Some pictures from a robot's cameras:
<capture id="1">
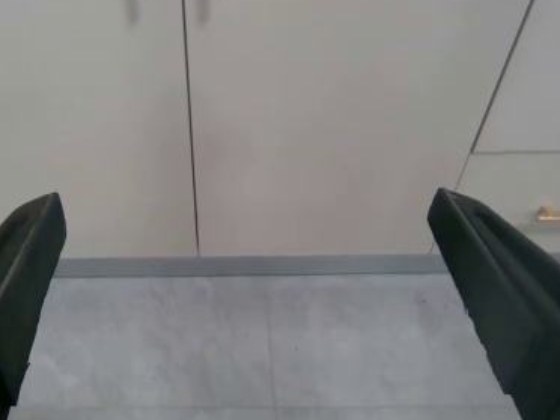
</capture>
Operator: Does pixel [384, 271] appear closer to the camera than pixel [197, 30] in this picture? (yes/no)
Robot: no
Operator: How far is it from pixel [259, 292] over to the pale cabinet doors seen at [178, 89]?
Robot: 47.7 cm
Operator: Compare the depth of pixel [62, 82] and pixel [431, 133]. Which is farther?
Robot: pixel [431, 133]
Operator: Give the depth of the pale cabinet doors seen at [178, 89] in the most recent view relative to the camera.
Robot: 66.8 cm
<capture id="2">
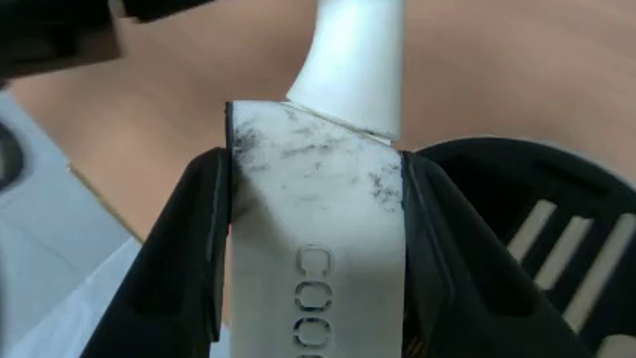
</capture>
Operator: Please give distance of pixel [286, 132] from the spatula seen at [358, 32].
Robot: 3.3 cm
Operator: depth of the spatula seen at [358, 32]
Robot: 13.2 cm
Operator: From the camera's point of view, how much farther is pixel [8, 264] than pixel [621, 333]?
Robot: 93.3 cm
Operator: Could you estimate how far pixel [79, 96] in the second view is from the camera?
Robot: 63.6 cm
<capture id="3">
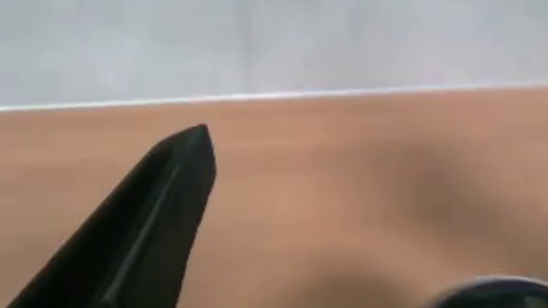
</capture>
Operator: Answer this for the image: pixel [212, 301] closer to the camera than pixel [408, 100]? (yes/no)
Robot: yes
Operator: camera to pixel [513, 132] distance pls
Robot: 72.7 cm
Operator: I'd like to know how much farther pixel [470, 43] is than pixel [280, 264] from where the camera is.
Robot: 18.8 cm
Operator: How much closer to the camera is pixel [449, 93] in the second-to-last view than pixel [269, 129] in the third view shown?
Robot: 17.6 cm
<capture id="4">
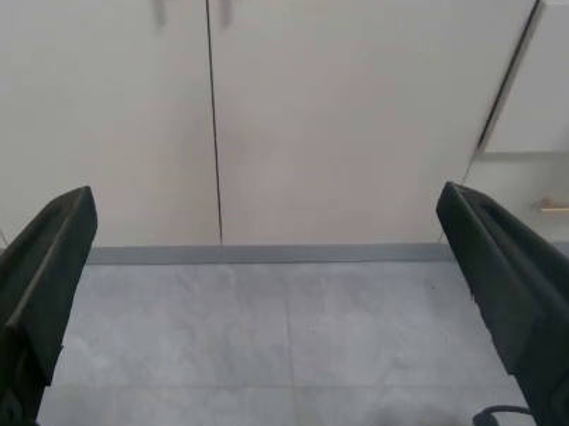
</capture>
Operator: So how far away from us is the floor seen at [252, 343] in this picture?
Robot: 88.1 cm
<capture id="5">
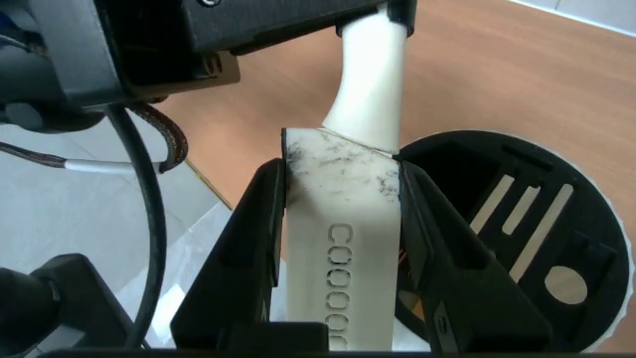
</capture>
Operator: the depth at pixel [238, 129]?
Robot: 57.7 cm
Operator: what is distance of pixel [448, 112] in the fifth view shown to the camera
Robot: 51.3 cm
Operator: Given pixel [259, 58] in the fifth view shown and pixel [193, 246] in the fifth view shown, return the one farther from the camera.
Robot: pixel [193, 246] in the fifth view shown
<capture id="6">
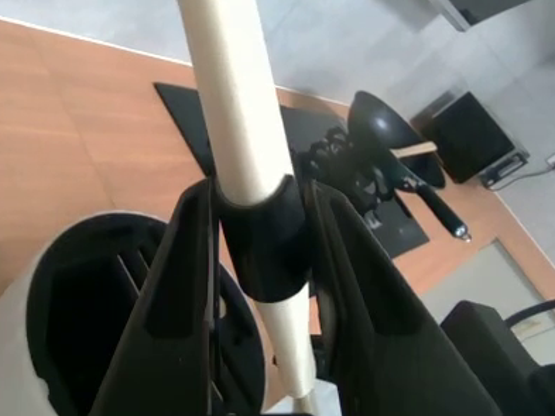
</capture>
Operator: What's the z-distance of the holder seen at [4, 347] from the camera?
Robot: 18.3 cm
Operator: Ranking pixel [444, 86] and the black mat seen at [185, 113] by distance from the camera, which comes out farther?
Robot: pixel [444, 86]
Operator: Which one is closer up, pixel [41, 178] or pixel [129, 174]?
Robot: pixel [41, 178]
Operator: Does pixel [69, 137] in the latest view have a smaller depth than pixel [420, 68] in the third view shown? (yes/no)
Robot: yes
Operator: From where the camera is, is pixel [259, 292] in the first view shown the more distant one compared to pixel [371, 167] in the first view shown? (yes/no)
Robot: yes
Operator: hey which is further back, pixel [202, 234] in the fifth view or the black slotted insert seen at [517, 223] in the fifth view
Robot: pixel [202, 234] in the fifth view
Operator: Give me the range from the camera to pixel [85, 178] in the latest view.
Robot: 52.4 cm
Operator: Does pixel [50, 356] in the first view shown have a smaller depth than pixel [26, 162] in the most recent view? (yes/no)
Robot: no
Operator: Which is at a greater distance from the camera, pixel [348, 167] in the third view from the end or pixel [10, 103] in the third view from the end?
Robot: pixel [348, 167] in the third view from the end
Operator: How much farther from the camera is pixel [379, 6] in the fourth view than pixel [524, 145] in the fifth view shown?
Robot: 39.4 cm
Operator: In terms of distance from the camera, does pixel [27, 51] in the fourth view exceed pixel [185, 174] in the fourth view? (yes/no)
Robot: no
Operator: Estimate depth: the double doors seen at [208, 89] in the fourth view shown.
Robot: 66.9 cm
